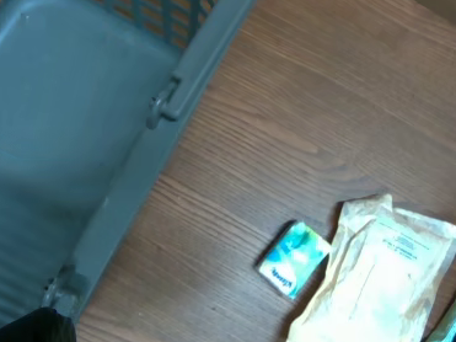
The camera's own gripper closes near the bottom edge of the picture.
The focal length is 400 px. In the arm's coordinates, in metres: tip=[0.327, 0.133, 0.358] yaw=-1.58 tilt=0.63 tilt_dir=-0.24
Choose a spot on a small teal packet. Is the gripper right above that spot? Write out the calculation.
Small teal packet: at (299, 251)
Spot straight below the gripper: (202, 270)
Gap right in the picture: about 0.103 m
Gap up in the picture: about 0.022 m
Picture right, in the arm's axes = (cos(yaw), sin(yaw)) = (cos(-1.58), sin(-1.58)) = (-0.009, -1.000)
Picture up, in the arm's axes = (-sin(yaw), cos(yaw)) = (1.000, -0.009)
Move = gap right * picture right + gap up * picture up = 0.103 * (-0.009, -1.000) + 0.022 * (1.000, -0.009) = (0.021, -0.103) m
Target = tip + move = (0.327, 0.133) + (0.021, -0.103) = (0.348, 0.030) m
Length of the move = sqrt(0.021^2 + (-0.103)^2) = 0.105 m
Lined up (within 0.02 m)? 0.105 >= 0.02, so no
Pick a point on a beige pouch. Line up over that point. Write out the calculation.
Beige pouch: at (357, 331)
Spot straight below the gripper: (202, 270)
Gap right in the picture: about 0.168 m
Gap up in the picture: about -0.063 m
Picture right, in the arm's axes = (cos(yaw), sin(yaw)) = (cos(-1.58), sin(-1.58)) = (-0.009, -1.000)
Picture up, in the arm's axes = (-sin(yaw), cos(yaw)) = (1.000, -0.009)
Move = gap right * picture right + gap up * picture up = 0.168 * (-0.009, -1.000) + (-0.063) * (1.000, -0.009) = (-0.065, -0.167) m
Target = tip + move = (0.327, 0.133) + (-0.065, -0.167) = (0.262, -0.034) m
Length of the move = sqrt((-0.065)^2 + (-0.167)^2) = 0.179 m
Lined up before moving (within 0.02 m)? 0.179 >= 0.02, so no
